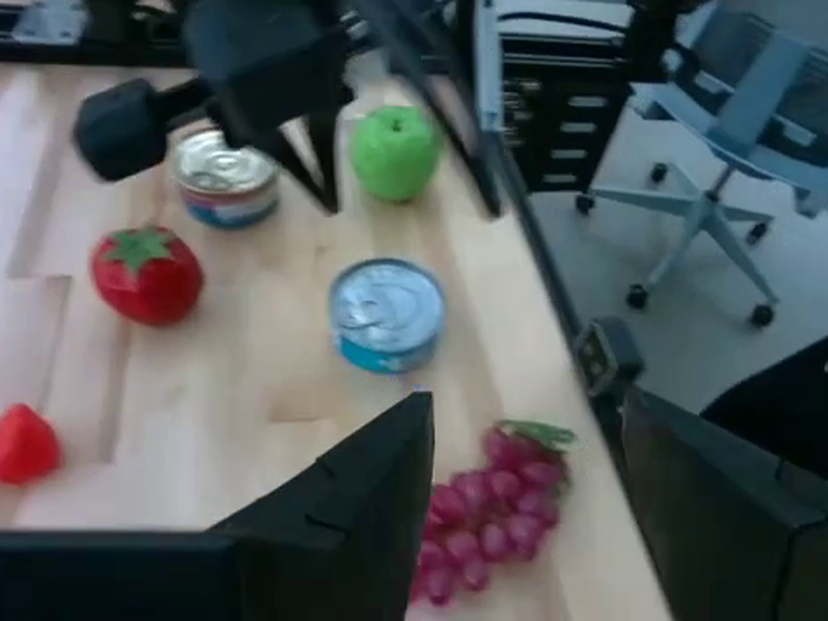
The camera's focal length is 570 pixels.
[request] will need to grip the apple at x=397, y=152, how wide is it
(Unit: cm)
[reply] Approximately 7.6 cm.
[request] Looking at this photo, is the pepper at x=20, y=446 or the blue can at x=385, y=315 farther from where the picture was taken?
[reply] The blue can.
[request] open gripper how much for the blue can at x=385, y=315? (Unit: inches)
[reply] Approximately 3.2 in.
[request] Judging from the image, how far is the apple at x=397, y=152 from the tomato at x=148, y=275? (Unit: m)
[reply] Approximately 0.213 m.
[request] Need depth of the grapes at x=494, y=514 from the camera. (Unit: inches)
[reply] Approximately 12.8 in.
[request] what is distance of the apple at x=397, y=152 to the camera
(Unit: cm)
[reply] Approximately 47.1 cm.
